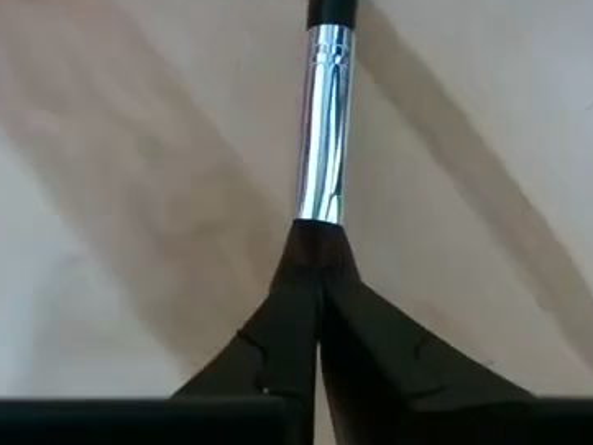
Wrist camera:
depth to pixel (322, 51) ... 5.1 inches
distance from the brush located at (322, 146) to pixel (56, 352) ... 3.4 inches
nearest to cam (pixel (206, 12)|the brush located at (322, 146)) ... The brush located at (322, 146)
